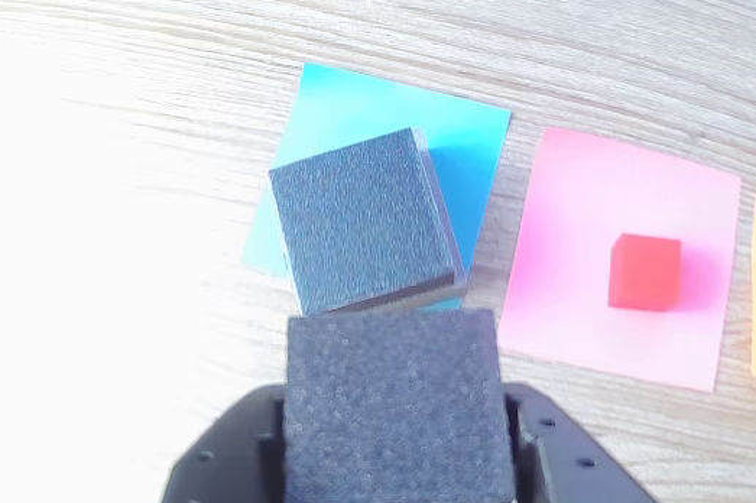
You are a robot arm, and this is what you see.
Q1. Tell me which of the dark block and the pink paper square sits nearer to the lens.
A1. the dark block

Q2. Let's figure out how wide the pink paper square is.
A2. 13.0 centimeters

